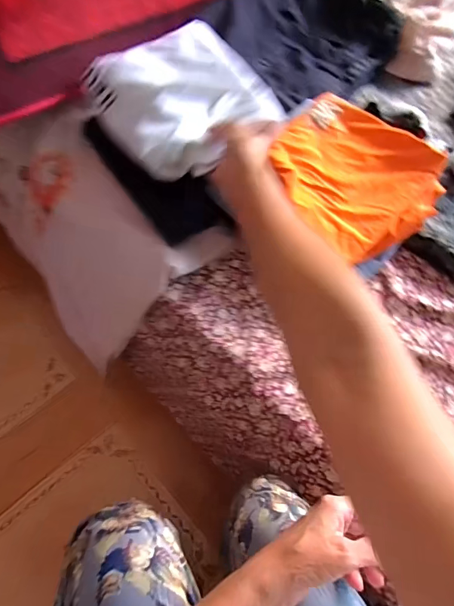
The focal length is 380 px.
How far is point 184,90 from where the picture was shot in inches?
19.42

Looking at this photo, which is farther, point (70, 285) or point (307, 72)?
point (307, 72)

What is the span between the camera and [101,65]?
20.20 inches

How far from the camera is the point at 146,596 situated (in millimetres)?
311

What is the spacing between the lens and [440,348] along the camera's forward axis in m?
0.498

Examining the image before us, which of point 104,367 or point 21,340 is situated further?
point 21,340

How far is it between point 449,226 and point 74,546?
0.609 m

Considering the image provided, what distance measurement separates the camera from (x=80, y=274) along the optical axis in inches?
22.09

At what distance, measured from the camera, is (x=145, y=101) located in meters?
0.502

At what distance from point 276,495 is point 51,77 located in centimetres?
61.0

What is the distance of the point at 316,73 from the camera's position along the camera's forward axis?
0.646 m

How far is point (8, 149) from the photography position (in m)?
0.587

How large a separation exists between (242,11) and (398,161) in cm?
38.7

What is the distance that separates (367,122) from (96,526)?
59.0 cm

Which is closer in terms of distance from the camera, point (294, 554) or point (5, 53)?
point (294, 554)

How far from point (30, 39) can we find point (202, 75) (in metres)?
0.222

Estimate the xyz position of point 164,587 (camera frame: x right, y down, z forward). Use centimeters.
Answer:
(-5.3, 23.9, 32.4)

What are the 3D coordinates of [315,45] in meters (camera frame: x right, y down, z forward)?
(0.157, -0.456, 0.681)

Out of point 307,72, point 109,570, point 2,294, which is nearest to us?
point 109,570

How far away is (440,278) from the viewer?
0.541 m

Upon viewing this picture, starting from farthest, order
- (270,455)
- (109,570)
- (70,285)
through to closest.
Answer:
1. (70,285)
2. (270,455)
3. (109,570)

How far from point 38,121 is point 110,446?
61.3 centimetres

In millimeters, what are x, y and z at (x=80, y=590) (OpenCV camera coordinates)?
(-120, 236, 316)
